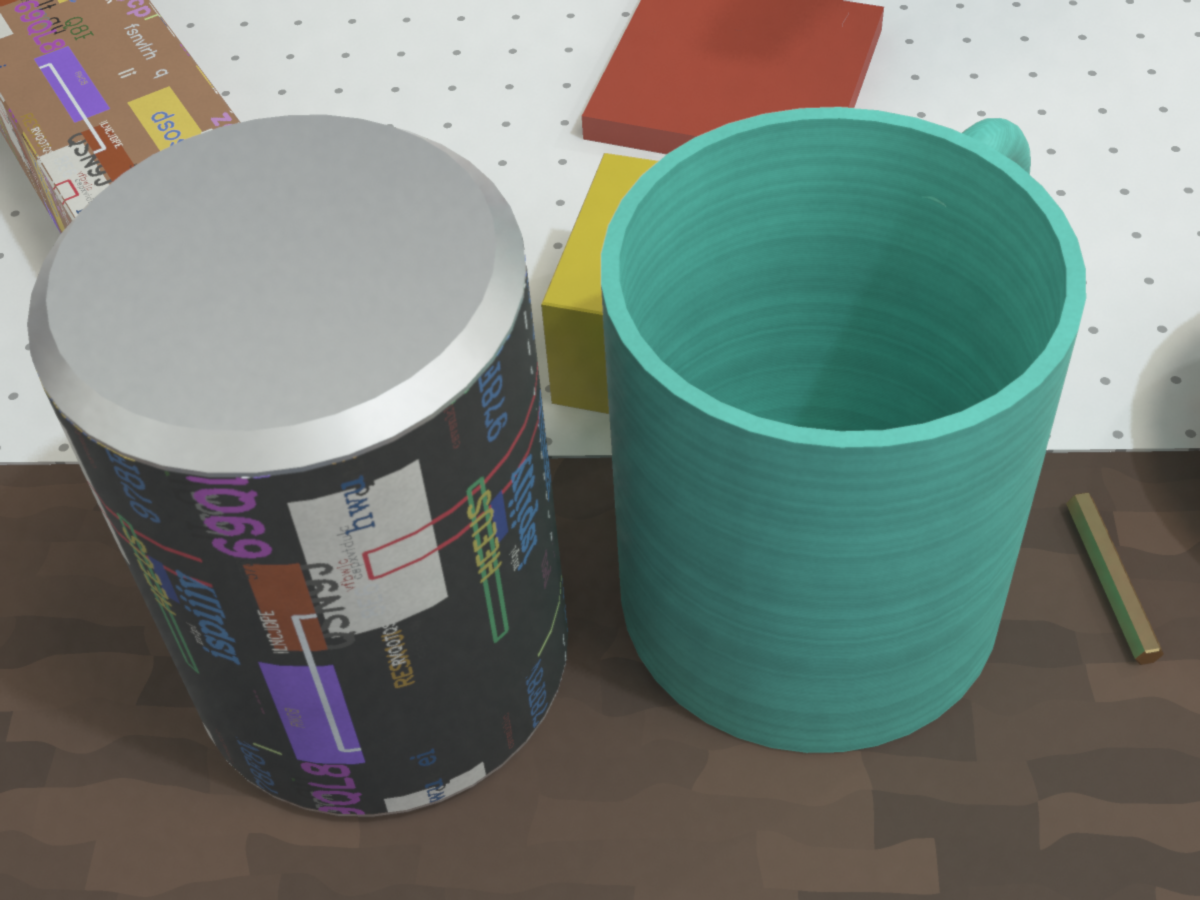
Along the camera's viewing axis, the tile located at x=727, y=66 is 421 mm out.
The distance between the lens and the mug located at x=834, y=332 is 319 mm.
The distance of the mug located at x=834, y=332 from the can located at x=320, y=449 is about 135 mm.
The camera sees the spot at pixel x=462, y=144 at a depth of 418 mm.
When the spot at pixel x=632, y=603 and the can located at x=320, y=449 are compared by camera distance, the farther is the spot at pixel x=632, y=603.
Out of the spot at pixel x=546, y=607 and the spot at pixel x=226, y=19, closest to the camera is the spot at pixel x=546, y=607.
The camera's distance to the spot at pixel x=378, y=631 comes out to 249 mm.
